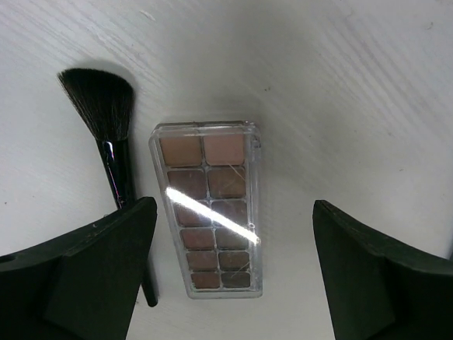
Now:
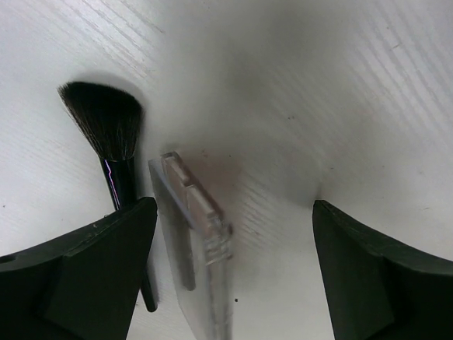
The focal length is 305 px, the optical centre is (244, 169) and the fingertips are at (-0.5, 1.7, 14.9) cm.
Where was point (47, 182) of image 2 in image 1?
[46, 176]
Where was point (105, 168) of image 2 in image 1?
[101, 150]
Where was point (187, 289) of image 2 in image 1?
[189, 282]
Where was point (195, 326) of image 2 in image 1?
[196, 320]
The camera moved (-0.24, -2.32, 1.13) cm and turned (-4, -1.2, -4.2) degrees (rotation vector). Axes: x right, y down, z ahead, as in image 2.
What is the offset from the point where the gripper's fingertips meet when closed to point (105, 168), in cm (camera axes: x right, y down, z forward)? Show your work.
Match in image 1: (101, 150)
Lens distortion: small
Without the rotation = (101, 150) rotated by (4, 1.2, 4.2) degrees = (110, 119)
Disparity in y = 119 − 168 = -49 px
Pixels from centre = 119 − 169 = -50 px
Depth = (focal length × move down − pixels from centre × move ahead) / disparity = (305 × (-2.32) − (-50) × 1.13) / (-49) = (-707.6 − (-56.5)) / (-49) = -651.1 / (-49) = 13.3 cm
Right of the camera = (x − centre x) × depth / focal length = (105 − 244) × 13.3 / 305 = -6.1 cm
Down from the camera = (y − centre y) × depth / focal length = (168 − 169) × 13.3 / 305 = 0.0 cm
Offset = (right, down, depth) − fingertips = (-6.1, 0.0, 13.3) − (-0.5, 1.7, 14.9) = (-5.6, -1.7, -1.6) cm
Between the fingers? no
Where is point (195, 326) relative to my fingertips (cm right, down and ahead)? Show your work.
Match in image 1: (196, 320)
Lens distortion: small
Without the rotation = (196, 320) rotated by (4, 1.2, 4.2) degrees = (194, 290)
Disparity in y = 290 − 326 = -36 px
Pixels from centre = 290 − 169 = 121 px
Depth = (focal length × move down − pixels from centre × move ahead) / disparity = (305 × (-2.32) − 121 × 1.13) / (-36) = (-707.6 − 136.73) / (-36) = -844.33 / (-36) = 23.5 cm
Right of the camera = (x − centre x) × depth / focal length = (195 − 244) × 23.5 / 305 = -3.8 cm
Down from the camera = (y − centre y) × depth / focal length = (326 − 169) × 23.5 / 305 = 12.1 cm
Offset = (right, down, depth) − fingertips = (-3.8, 12.1, 23.5) − (-0.5, 1.7, 14.9) = (-3.3, 10.4, 8.6) cm
Between the fingers? no
